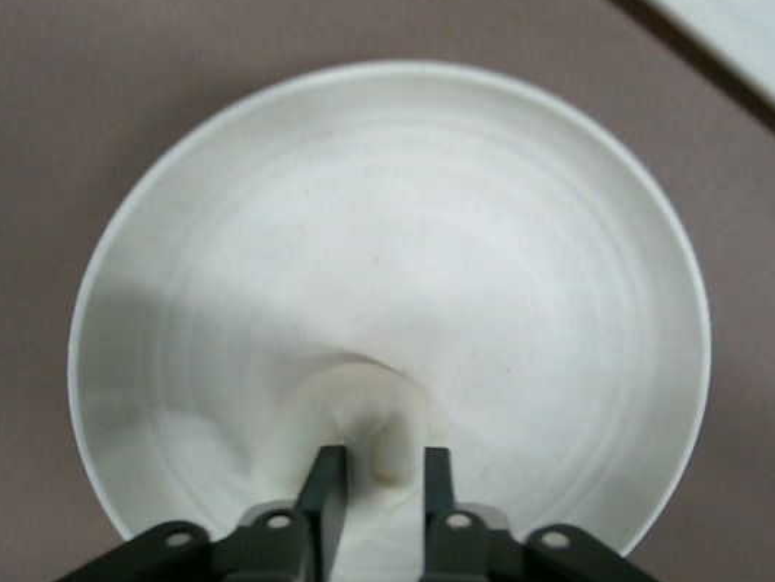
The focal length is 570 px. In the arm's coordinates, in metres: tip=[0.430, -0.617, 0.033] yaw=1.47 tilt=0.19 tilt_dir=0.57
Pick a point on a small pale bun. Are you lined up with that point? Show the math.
Small pale bun: pixel (385, 432)
Where the gripper would land: (382, 497)
Error right in the image ~ 0.002 m
Error up in the image ~ 0.015 m
Image right, in the arm's axes = (cos(yaw), sin(yaw)) = (cos(1.47), sin(1.47)) = (0.101, 0.995)
Image up, in the arm's axes = (-sin(yaw), cos(yaw)) = (-0.995, 0.101)
Move = error right * image right + error up * image up = 0.002 * (0.101, 0.995) + 0.015 * (-0.995, 0.101) = (-0.015, 0.004) m
New position = tip + move = (0.430, -0.617) + (-0.015, 0.004) = (0.415, -0.613) m
Length of the move = sqrt((-0.015)**2 + 0.004**2) = 0.016 m
Lined up (within 0.02 m)? 0.016 < 0.02, so yes
